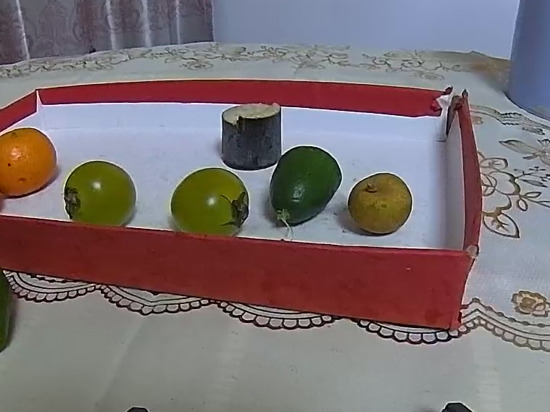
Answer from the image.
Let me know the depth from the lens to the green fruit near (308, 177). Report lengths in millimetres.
246
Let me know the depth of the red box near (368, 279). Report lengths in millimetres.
188
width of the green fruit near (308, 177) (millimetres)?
29
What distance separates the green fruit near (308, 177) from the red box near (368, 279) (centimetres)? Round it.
8
